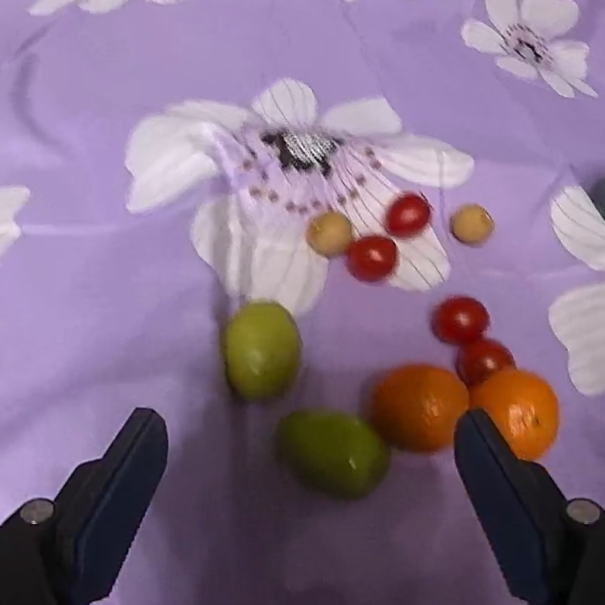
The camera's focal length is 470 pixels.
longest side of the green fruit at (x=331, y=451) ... 5 centimeters.
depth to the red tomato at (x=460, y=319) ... 23 centimeters.
